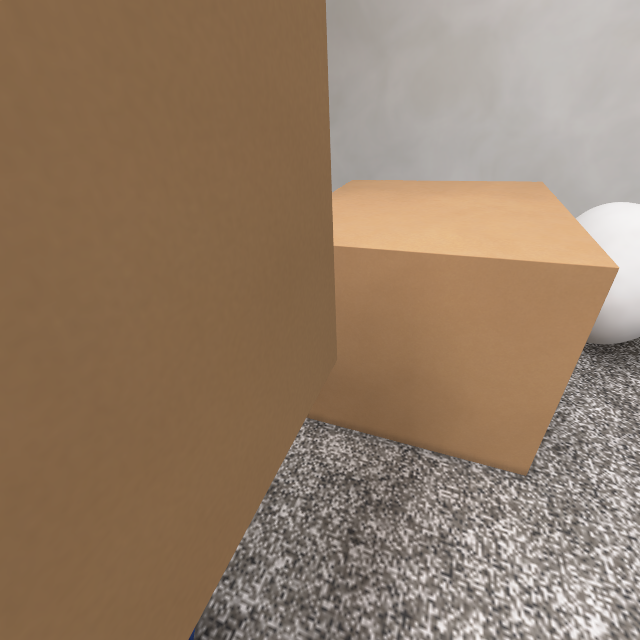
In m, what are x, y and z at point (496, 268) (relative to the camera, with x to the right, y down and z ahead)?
(0.357, -0.104, 0.676)

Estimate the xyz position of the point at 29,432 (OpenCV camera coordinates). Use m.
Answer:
(-0.088, 0.034, 0.101)

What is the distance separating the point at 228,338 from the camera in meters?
0.191

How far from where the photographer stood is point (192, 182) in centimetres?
14.8

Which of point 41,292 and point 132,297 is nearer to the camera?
point 41,292

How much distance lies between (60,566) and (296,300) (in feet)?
0.654

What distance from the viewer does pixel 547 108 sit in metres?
1.787

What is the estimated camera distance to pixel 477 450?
941 millimetres

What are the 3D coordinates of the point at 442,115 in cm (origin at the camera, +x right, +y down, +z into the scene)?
(72.1, -120.4, 196.7)

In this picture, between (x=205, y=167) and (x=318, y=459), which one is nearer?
(x=205, y=167)

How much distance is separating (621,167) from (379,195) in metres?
1.574

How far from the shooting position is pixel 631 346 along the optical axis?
1377mm

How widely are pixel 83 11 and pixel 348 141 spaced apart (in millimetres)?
2403

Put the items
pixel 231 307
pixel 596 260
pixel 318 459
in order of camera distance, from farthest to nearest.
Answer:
pixel 318 459 → pixel 596 260 → pixel 231 307

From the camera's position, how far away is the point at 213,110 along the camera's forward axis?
15.3 centimetres

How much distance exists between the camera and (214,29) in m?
0.147

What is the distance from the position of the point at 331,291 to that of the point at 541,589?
83.6cm

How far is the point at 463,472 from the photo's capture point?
37.16 inches

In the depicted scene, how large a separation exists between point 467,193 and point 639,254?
564 mm

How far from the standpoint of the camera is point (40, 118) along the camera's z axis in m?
0.092

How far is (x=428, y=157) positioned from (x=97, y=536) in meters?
2.388

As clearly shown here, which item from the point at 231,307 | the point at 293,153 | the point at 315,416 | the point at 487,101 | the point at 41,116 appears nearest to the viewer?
the point at 41,116

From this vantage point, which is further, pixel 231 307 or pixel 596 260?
pixel 596 260
